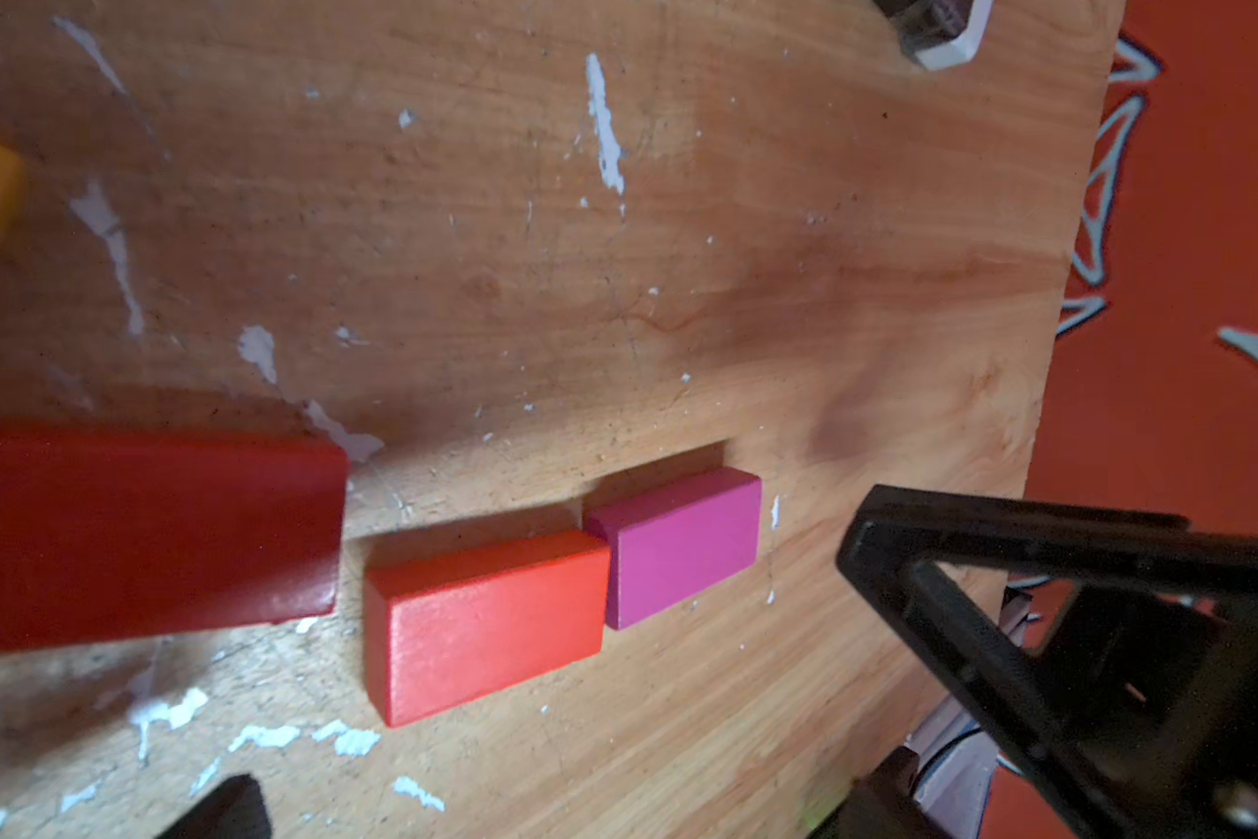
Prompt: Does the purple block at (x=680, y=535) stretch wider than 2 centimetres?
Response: yes

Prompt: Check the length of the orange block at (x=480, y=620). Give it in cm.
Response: 5.9 centimetres

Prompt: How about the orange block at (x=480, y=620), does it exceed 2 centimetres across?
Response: yes

